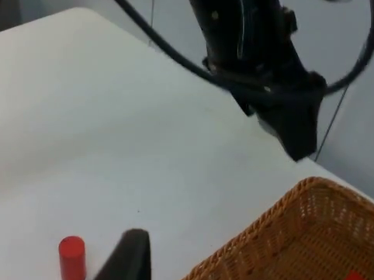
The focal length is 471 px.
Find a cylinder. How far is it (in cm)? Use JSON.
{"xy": [71, 261], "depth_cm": 51.7}
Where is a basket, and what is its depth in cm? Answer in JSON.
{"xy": [266, 245], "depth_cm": 58.1}
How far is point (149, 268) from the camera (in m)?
0.099
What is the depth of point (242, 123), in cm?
81.1
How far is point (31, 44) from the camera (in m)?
0.929
